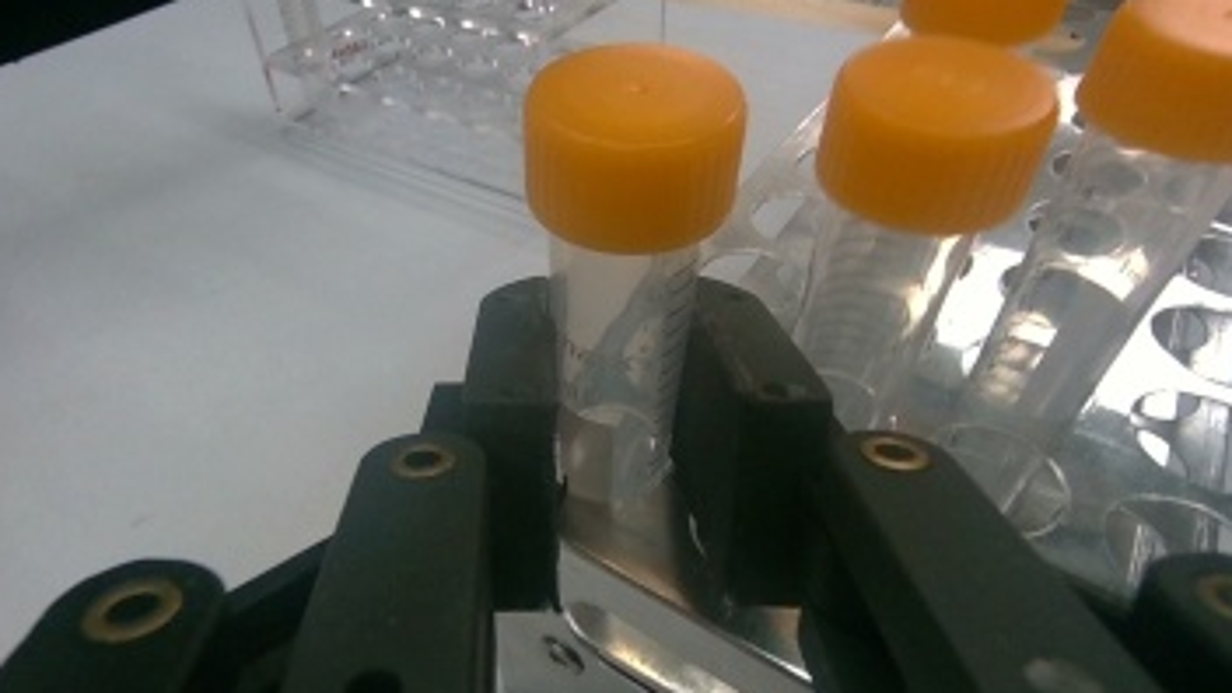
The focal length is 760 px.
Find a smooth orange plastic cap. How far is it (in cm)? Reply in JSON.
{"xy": [943, 110], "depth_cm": 7.0}
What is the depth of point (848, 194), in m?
0.07
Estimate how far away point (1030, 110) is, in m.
0.07
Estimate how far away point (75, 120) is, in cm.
36.1
